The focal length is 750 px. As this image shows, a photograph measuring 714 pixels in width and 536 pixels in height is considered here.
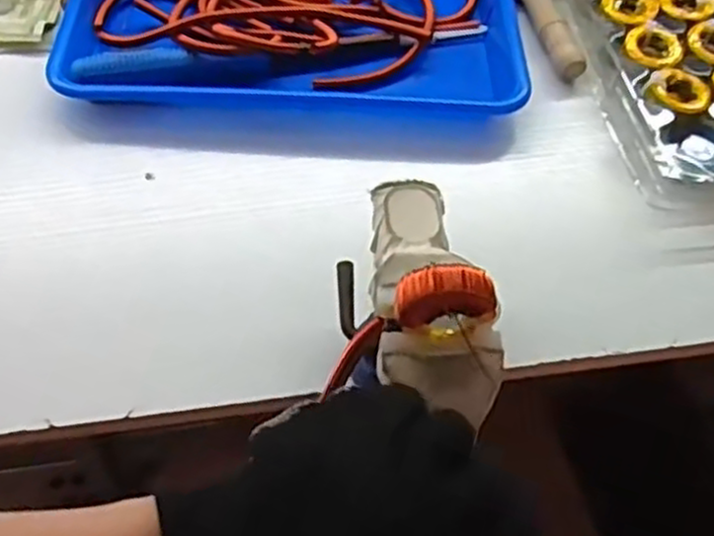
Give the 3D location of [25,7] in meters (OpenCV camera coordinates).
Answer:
(-0.265, -0.208, 0.578)

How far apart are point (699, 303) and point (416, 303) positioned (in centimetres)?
23.8

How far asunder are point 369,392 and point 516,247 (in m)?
0.22

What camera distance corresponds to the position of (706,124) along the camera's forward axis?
0.52m

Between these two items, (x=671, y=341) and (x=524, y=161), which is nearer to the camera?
(x=671, y=341)

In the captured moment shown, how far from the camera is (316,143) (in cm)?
52.6

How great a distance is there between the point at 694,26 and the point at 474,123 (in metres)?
0.18

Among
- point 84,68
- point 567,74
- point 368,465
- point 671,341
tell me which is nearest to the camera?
point 368,465

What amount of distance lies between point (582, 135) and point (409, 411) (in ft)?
1.05

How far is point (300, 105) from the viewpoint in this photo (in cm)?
52.0

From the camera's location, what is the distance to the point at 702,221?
20.12 inches

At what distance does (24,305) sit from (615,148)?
1.338ft

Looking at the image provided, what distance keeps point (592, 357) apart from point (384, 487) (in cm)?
21.5

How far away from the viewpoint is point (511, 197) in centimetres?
50.4

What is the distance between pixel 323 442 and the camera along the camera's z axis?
0.914ft

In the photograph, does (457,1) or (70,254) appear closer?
(70,254)

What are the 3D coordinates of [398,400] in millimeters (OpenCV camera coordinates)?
(16, 51, 297)

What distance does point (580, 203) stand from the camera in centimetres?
50.9

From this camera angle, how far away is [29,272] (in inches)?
18.31

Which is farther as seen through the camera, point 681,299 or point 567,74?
point 567,74

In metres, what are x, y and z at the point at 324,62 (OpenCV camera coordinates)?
(-0.024, -0.147, 0.536)

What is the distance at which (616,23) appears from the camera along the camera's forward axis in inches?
21.80

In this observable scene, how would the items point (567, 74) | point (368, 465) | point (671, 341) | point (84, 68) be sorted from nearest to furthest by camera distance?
point (368, 465) < point (671, 341) < point (84, 68) < point (567, 74)
